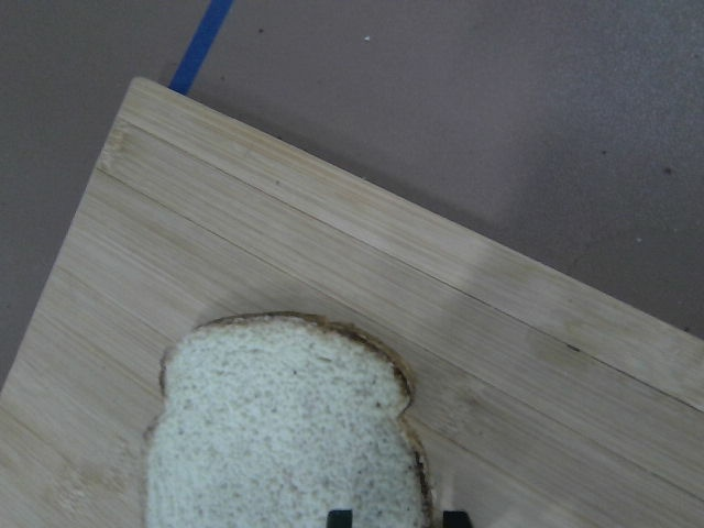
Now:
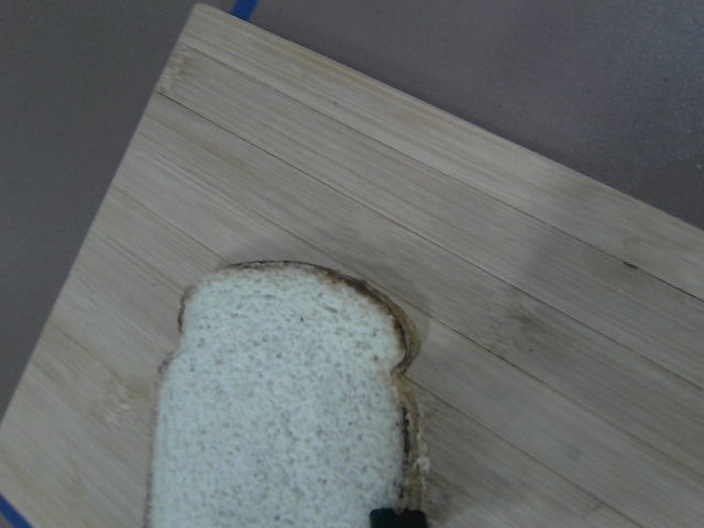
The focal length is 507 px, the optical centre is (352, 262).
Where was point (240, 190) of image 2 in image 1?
[186, 271]
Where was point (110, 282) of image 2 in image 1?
[58, 364]
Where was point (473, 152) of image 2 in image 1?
[416, 233]
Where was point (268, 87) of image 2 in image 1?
[210, 165]
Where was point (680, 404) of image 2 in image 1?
[627, 486]
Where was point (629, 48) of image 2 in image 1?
[566, 122]
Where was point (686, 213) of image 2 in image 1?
[628, 287]
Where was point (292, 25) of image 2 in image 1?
[233, 96]
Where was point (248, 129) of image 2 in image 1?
[191, 208]
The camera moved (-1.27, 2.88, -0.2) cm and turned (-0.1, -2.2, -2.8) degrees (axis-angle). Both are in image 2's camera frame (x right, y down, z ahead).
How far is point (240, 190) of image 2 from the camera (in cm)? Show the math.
In image 1: (186, 271)
Lens distortion: small
Without the rotation = (186, 271) rotated by (0.1, 2.2, 2.8) degrees = (207, 262)
Disparity in y = 262 − 190 = 72 px
Pixels from centre = 262 − 262 = 0 px
Depth = (focal length × move down − pixels from centre × move ahead) / disparity = (507 × 2.88 − 0 × (-0.2)) / 72 = (1460.16 − 0) / 72 = 1460.16 / 72 = 20.3 cm
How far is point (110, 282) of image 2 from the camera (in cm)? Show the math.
In image 1: (58, 364)
Lens distortion: small
Without the rotation = (58, 364) rotated by (0.1, 2.2, 2.8) degrees = (79, 347)
Disparity in y = 347 − 282 = 65 px
Pixels from centre = 347 − 262 = 85 px
Depth = (focal length × move down − pixels from centre × move ahead) / disparity = (507 × 2.88 − 85 × (-0.2)) / 65 = (1460.16 − (-17)) / 65 = 1477.16 / 65 = 22.7 cm
